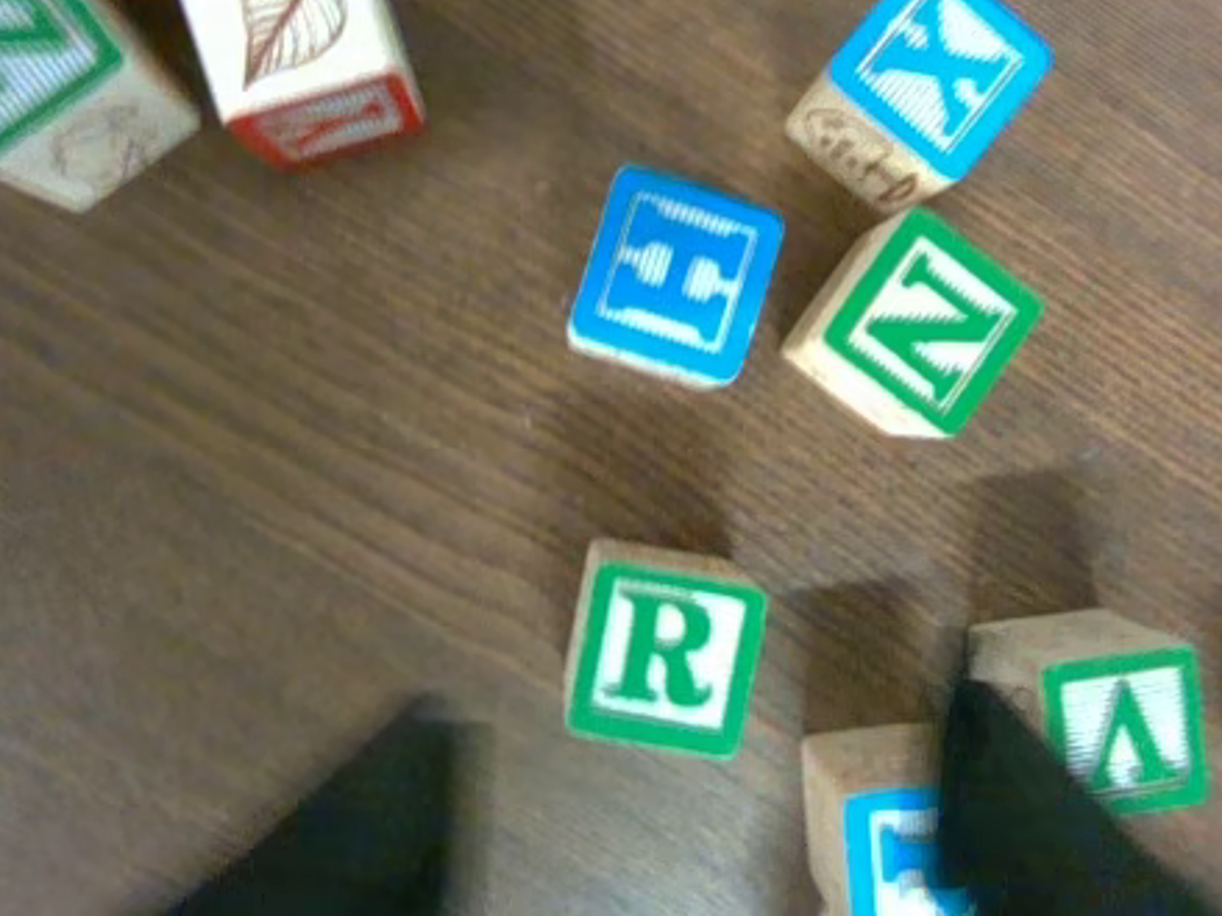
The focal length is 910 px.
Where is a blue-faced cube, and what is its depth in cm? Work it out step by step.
Position in the image: (917, 96)
Edge pixels: (853, 37), (986, 143)
Apparent size = √((986 − 853)² + (143 − 37)²) = 170 px
Physical size ≈ 3.0 cm
Depth = focal length × physical size ÷ apparent size = 910 × 3.0 ÷ 170 = 16.1 cm
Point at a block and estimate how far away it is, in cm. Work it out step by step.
Position in the image: (675, 279)
Edge pixels: (647, 372), (704, 191)
Apparent size = √((704 − 647)² + (372 − 191)²) = 190 px
Physical size ≈ 3.2 cm
Depth = focal length × physical size ÷ apparent size = 910 × 3.2 ÷ 190 = 15.3 cm
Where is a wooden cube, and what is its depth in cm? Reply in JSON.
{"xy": [62, 109], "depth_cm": 14.6}
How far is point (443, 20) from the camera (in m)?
0.181
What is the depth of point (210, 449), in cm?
17.6
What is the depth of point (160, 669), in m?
0.175
